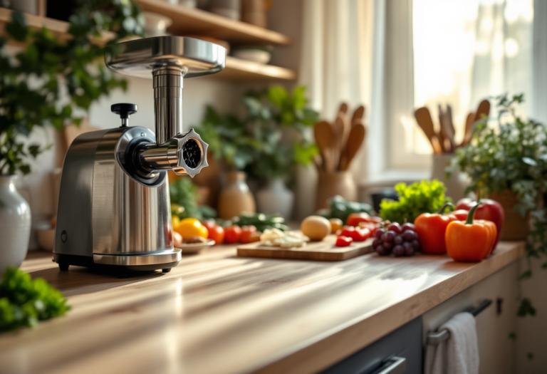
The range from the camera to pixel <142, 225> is 121.7 cm.
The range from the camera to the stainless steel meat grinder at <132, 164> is 123.0 cm.
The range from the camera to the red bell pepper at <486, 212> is 152.0 cm.
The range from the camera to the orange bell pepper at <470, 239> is 135.4 cm.
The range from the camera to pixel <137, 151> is 123.6 cm.
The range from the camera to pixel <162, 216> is 124.5 cm.
